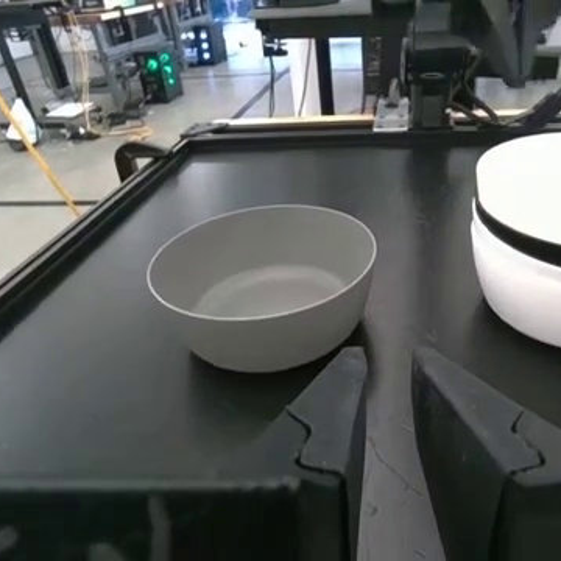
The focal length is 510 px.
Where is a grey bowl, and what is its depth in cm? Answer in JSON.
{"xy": [261, 289], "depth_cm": 43.1}
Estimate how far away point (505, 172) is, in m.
0.36
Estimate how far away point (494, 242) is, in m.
0.33
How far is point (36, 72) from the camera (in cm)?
494.4
